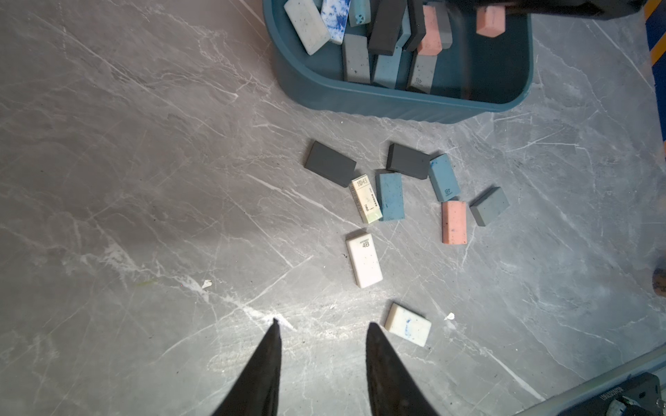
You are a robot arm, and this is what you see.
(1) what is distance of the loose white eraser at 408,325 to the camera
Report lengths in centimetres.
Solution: 22.9
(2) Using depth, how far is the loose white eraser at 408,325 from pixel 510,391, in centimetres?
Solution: 17.0
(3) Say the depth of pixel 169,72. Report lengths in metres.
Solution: 0.192
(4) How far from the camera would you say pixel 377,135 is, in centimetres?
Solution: 24.2
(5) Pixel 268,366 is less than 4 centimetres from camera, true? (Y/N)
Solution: N
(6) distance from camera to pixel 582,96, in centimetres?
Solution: 33.9
